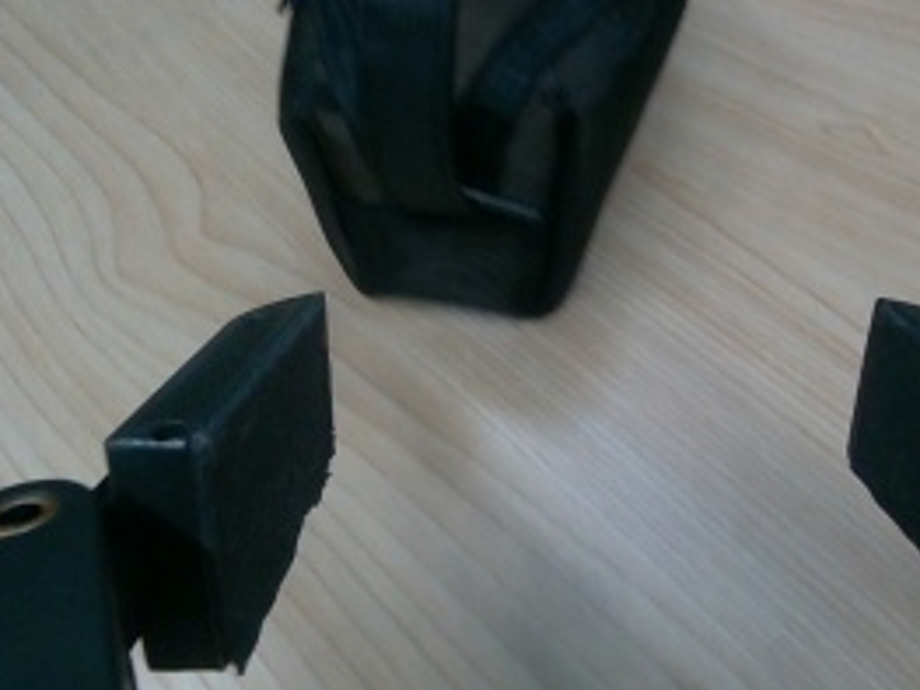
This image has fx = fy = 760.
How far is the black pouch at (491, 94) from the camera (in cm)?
16.6
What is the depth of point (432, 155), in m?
0.149
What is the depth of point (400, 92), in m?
0.140
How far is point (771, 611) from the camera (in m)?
0.145
